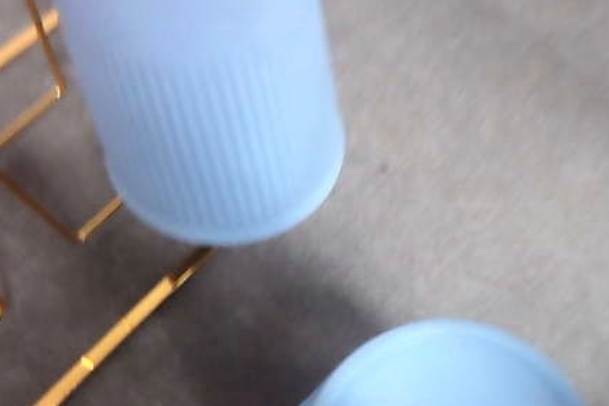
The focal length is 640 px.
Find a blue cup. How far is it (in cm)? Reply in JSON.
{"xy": [198, 48], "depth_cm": 14.8}
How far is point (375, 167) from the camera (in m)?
0.285
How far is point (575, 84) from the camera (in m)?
0.316
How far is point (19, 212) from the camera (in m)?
0.256
